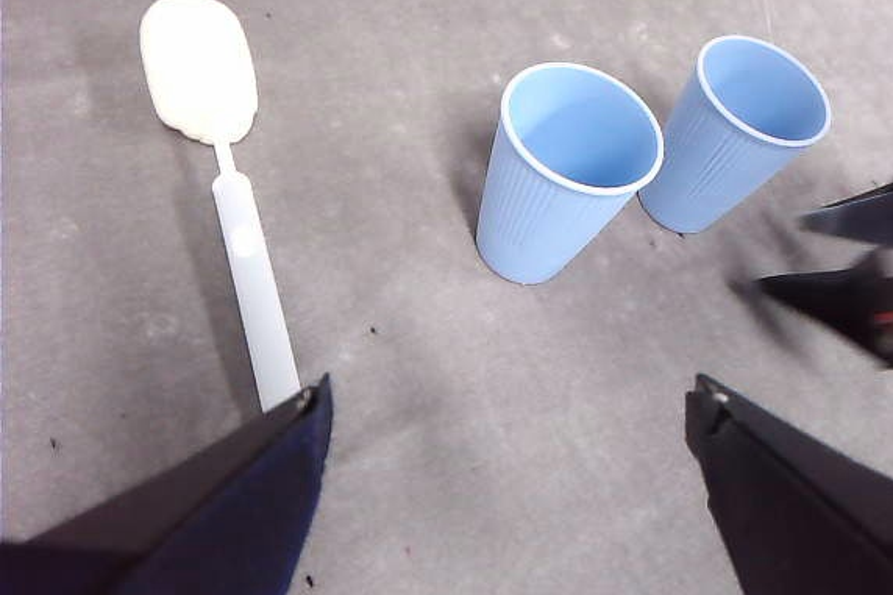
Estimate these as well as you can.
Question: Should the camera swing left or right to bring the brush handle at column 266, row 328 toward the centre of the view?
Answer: left

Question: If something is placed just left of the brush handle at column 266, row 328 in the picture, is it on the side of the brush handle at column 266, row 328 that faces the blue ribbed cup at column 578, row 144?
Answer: no

